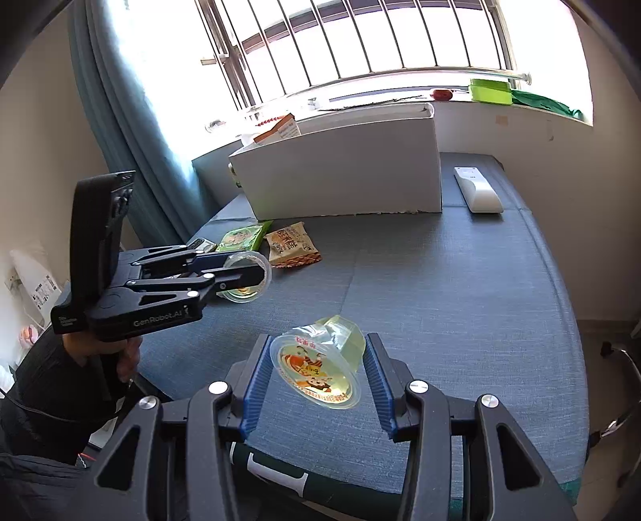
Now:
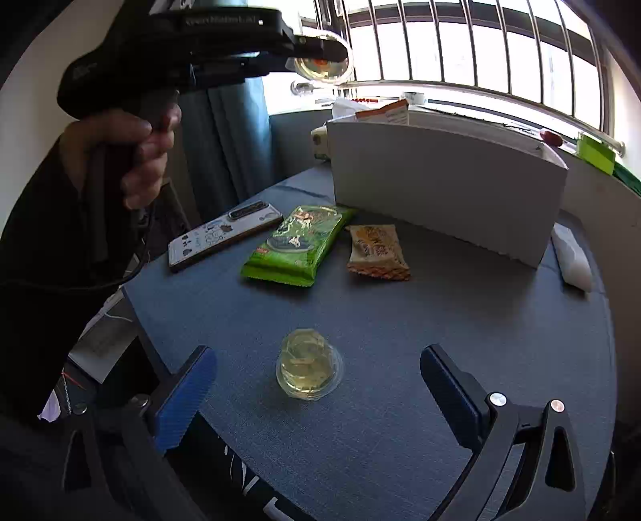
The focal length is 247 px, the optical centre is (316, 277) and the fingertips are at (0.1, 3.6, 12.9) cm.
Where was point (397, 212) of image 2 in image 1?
[307, 211]
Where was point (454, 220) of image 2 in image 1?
[352, 200]
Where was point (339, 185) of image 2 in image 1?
[255, 206]
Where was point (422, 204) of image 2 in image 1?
[321, 197]
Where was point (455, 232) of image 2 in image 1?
[357, 209]
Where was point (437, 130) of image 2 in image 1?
[323, 131]
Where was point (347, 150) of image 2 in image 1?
[253, 176]
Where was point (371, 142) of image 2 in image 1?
[266, 163]
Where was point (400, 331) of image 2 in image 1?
[317, 300]
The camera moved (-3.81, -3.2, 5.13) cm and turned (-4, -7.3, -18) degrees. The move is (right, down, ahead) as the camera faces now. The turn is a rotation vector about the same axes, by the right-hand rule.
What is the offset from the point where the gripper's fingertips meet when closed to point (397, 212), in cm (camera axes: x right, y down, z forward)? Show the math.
Same point in image 1: (307, 211)
Lens distortion: too large to triangulate
Estimated depth ≈ 28.5 cm
Right of the camera ≈ 10.0 cm
Down from the camera ≈ -8.0 cm
Offset = (right, down, depth) − fingertips = (10.0, -8.0, 28.5) − (0.1, 3.6, 12.9) = (9.9, -11.6, 15.6) cm
Between the fingers? no
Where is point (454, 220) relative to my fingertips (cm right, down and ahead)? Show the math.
Same point in image 1: (352, 200)
Lens distortion: too large to triangulate
Estimated depth ≈ 23.9 cm
Right of the camera ≈ 15.5 cm
Down from the camera ≈ -6.3 cm
Offset = (right, down, depth) − fingertips = (15.5, -6.3, 23.9) − (0.1, 3.6, 12.9) = (15.4, -9.9, 11.0) cm
Between the fingers? no
